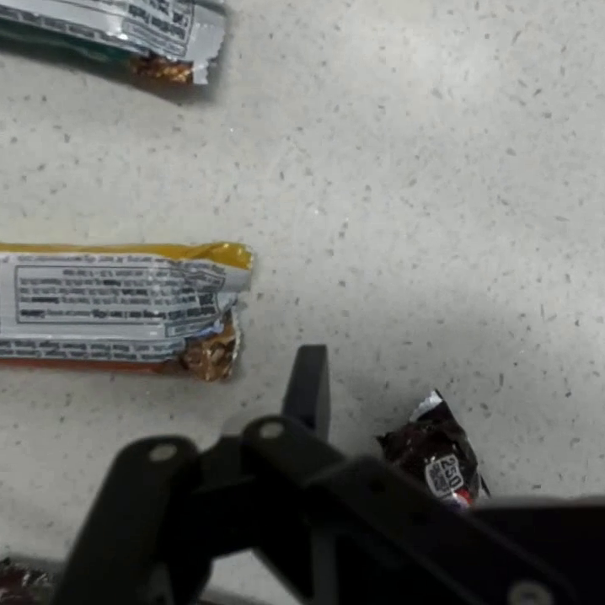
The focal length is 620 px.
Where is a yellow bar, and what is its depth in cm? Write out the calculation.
Pixel: (70, 296)
Edge pixels: (68, 361), (74, 246)
Apparent span = √((74 - 68)² + (361 - 246)²) = 115 px
Real span ≈ 3.7 cm
Distance from the camera = focal length · real span / apparent span = 620 · 3.7 / 115 = 19.9 cm
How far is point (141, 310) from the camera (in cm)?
19.5
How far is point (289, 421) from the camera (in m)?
0.120
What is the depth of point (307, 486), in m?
0.095
